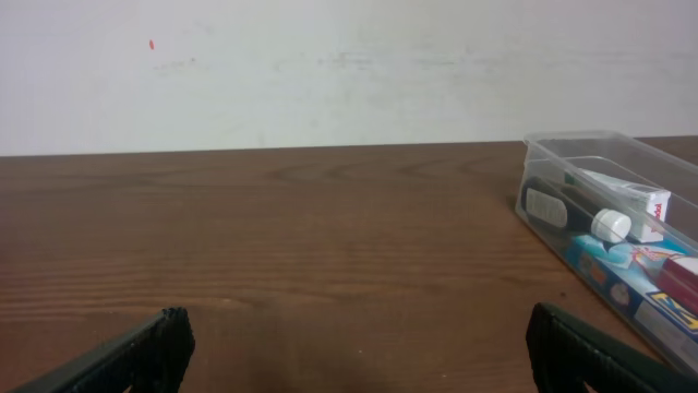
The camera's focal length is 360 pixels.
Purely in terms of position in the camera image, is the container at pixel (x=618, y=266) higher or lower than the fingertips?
higher
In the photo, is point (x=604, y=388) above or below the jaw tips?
below
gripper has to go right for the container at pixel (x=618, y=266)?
yes
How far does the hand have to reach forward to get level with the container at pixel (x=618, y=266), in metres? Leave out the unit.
0.185
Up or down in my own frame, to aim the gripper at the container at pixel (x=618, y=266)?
down
